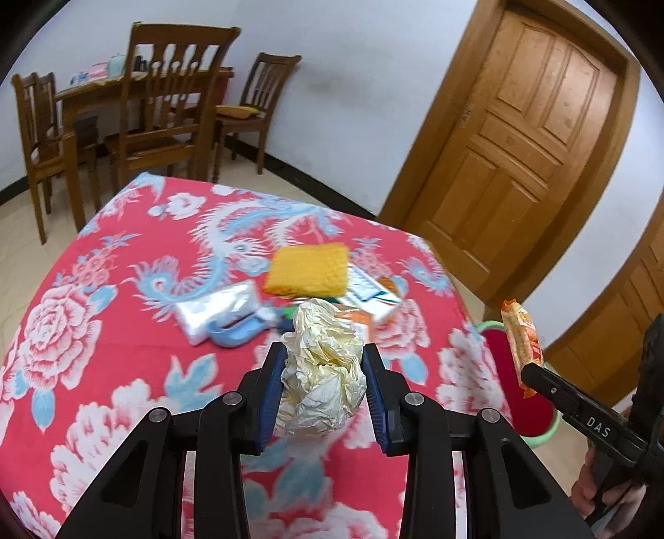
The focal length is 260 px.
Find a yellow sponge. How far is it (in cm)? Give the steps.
Pixel: (301, 270)
Opposite edges: (270, 269), (348, 270)
Apparent size = sqrt((348 - 270)^2 + (270 - 269)^2) = 78 px
True size ≈ 7.9 cm
Depth = focal length * true size / apparent size = 260 * 7.9 / 78 = 26.3 cm
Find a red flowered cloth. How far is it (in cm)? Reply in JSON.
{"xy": [344, 487], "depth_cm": 14.5}
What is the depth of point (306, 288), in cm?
23.6
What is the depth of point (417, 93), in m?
0.99
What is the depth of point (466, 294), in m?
1.46
